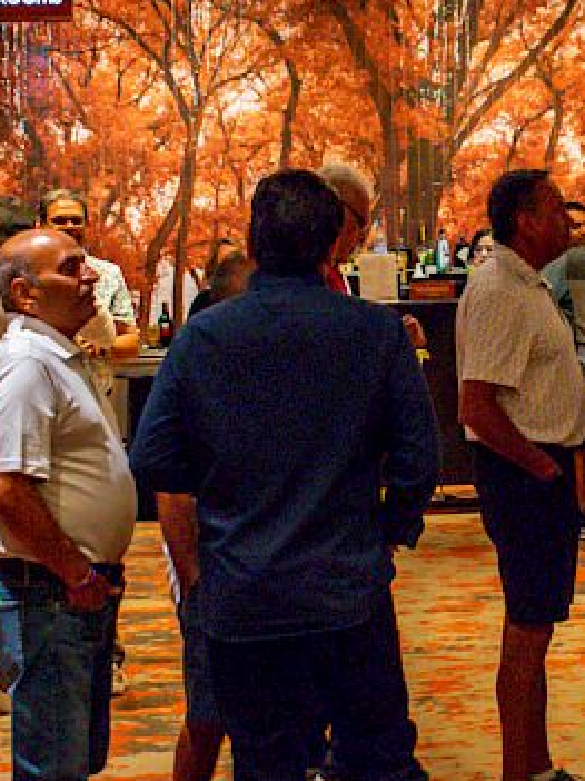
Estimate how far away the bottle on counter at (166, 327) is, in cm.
1185.2
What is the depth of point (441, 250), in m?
13.297
